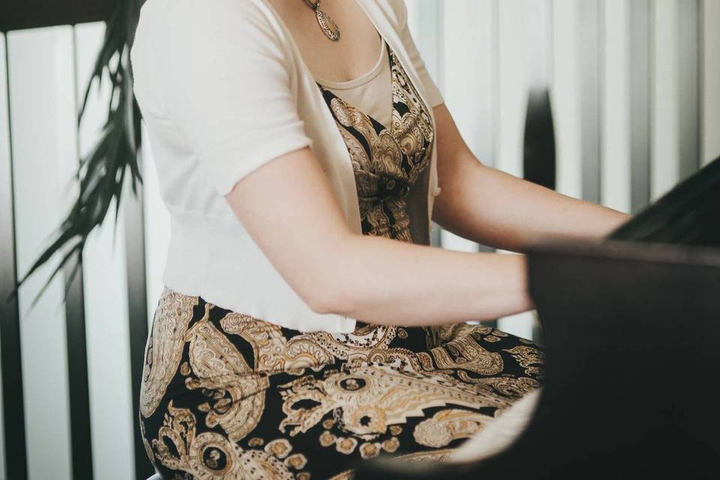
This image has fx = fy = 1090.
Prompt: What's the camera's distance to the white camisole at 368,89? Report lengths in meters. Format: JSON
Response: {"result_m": 1.32}

